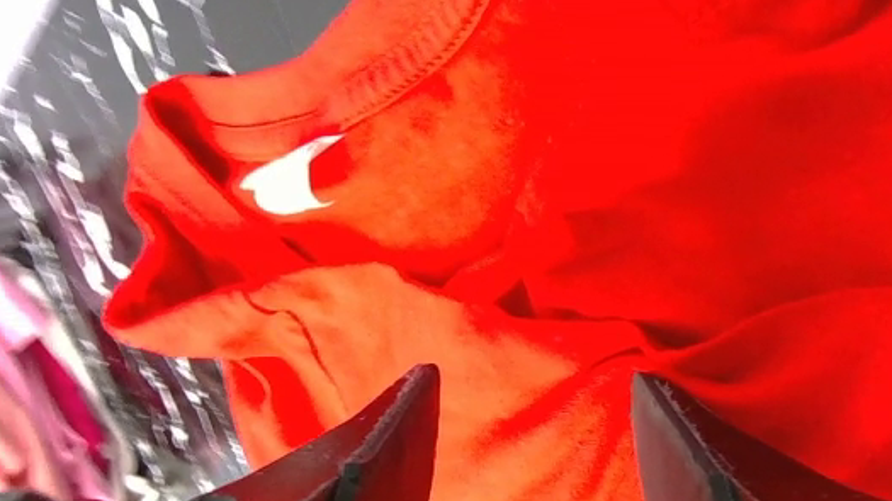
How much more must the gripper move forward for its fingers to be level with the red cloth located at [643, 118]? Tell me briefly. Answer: 2.2 cm.
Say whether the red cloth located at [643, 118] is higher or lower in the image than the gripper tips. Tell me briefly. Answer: In the image, the red cloth located at [643, 118] appears higher than the gripper tips.
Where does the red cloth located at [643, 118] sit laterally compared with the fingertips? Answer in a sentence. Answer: That's 2.0 cm right.
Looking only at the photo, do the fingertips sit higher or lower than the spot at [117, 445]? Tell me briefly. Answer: In the photo, the fingertips appear higher than the spot at [117, 445].
